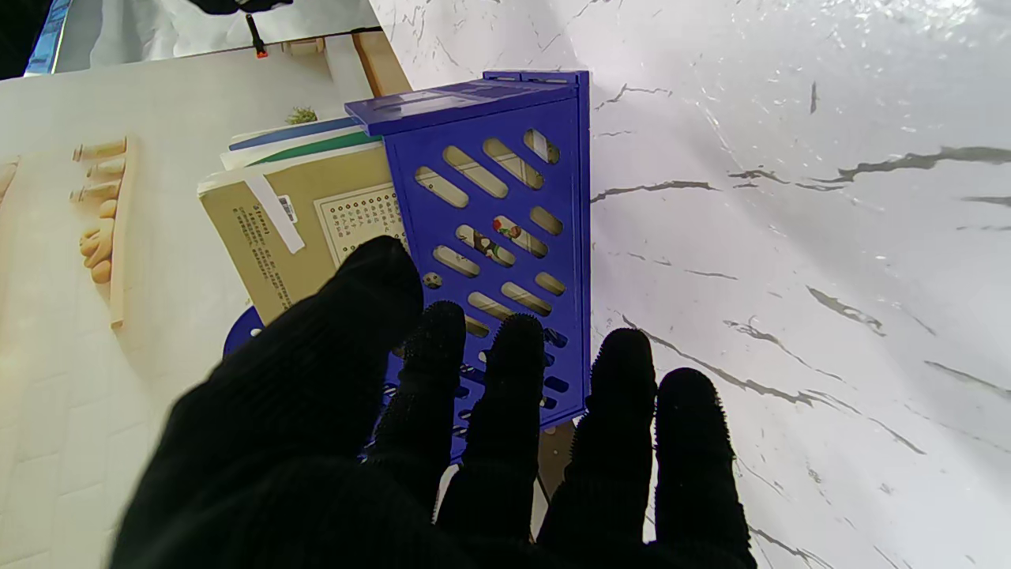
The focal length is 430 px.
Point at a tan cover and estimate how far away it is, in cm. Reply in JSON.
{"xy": [316, 220], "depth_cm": 23.6}
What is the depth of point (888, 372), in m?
0.138
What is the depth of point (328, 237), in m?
0.242
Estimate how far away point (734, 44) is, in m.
0.156
